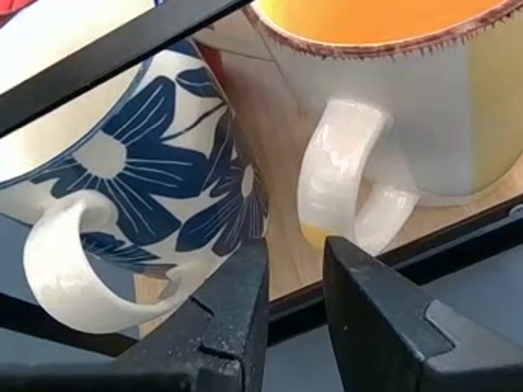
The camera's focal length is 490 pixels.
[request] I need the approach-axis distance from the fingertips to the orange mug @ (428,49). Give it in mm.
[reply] Looks like 37 mm.
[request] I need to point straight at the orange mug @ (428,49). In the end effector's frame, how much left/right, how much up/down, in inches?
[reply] You'd move 1.3 in to the right and 1.7 in up.
